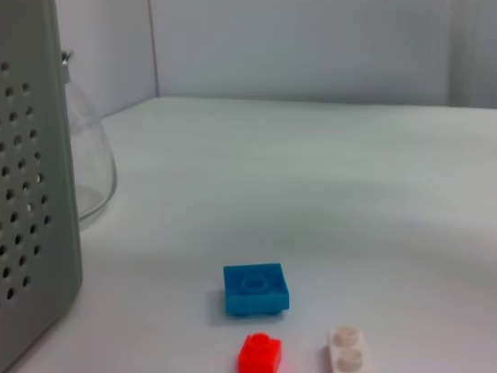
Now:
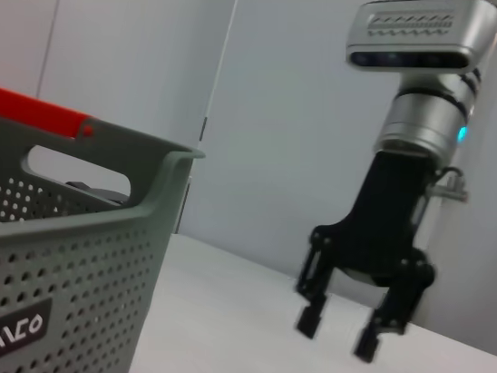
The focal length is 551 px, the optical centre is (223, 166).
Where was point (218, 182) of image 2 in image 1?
[183, 21]
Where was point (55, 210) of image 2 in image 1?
out of view
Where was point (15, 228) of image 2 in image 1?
out of view
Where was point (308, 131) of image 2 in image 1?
out of view
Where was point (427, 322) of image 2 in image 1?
[470, 101]
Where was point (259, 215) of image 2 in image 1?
[243, 43]
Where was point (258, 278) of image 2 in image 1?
[259, 113]
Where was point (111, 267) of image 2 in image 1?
out of view
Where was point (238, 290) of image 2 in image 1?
[236, 131]
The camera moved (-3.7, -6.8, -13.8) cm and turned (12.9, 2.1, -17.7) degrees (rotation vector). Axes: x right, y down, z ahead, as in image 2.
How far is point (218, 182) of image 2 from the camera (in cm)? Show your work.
Same point in image 1: (183, 21)
Lens distortion: small
Without the rotation = (183, 21) rotated by (-12.9, -2.1, 17.7) degrees = (190, 138)
Parallax in y = 138 - 182 = -44 px
Pixels from centre = 138 - 166 = -28 px
Depth = (focal length * move down - pixels from centre * move ahead) / parallax = (551 * (-6.8) - (-28) * (-13.8)) / (-44) = (-3746.8 - 386.4) / (-44) = -4133.2 / (-44) = 93.9 cm
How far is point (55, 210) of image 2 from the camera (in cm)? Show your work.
Same point in image 1: out of view, so can't triangulate
Depth: about 46.8 cm
